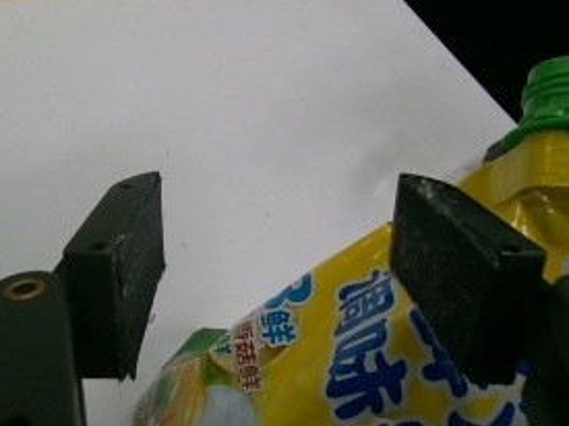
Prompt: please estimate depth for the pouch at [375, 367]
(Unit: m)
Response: Approx. 0.110m

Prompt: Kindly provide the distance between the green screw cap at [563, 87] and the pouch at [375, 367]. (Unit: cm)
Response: Approx. 7.7cm

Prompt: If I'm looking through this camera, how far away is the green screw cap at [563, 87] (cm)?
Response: Approx. 10.9cm

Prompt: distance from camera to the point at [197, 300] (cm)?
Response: Approx. 22.9cm

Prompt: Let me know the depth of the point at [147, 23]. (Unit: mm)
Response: Approx. 304mm

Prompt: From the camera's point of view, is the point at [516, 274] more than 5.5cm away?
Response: Yes

